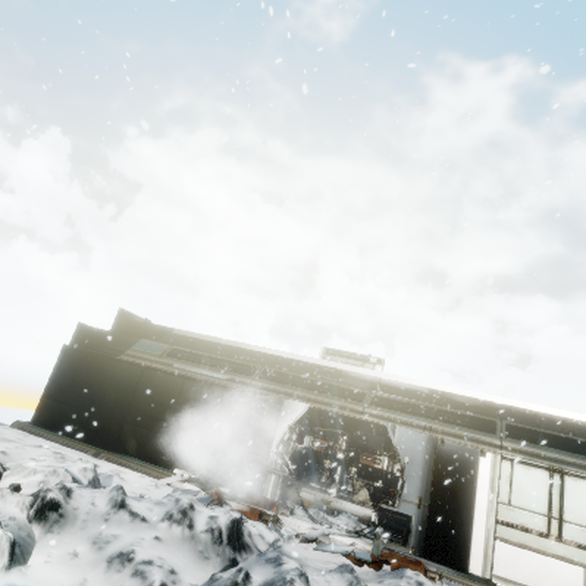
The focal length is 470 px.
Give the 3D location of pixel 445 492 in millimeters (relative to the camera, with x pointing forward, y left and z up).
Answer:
(12320, -3780, -4921)

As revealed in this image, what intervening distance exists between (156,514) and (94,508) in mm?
1198

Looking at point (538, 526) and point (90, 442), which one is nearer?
point (538, 526)

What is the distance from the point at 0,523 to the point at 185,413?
6.76 meters

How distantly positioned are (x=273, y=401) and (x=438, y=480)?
473 centimetres

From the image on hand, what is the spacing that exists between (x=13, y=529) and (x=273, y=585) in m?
4.61

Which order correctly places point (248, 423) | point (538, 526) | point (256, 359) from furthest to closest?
point (256, 359) → point (248, 423) → point (538, 526)

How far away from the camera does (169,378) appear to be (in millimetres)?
15399

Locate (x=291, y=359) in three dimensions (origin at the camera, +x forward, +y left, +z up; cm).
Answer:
(1747, 7, -238)

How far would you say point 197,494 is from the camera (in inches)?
501

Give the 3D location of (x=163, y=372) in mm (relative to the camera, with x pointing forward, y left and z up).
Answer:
(15528, 4198, -2543)

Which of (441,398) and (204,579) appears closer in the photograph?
(204,579)

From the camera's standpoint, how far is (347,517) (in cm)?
1334

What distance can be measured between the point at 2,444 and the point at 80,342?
522 cm

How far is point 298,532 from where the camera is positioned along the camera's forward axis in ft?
39.6

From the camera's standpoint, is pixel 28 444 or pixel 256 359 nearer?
pixel 28 444

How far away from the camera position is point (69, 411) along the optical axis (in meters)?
16.1

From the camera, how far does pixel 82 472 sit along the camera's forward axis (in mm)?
11109

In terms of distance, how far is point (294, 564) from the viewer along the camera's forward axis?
9172 mm

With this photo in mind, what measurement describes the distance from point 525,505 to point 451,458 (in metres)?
1.80

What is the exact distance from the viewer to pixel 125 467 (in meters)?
14.0

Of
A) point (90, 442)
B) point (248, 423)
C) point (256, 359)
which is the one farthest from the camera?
point (256, 359)

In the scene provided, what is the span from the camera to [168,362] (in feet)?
53.2
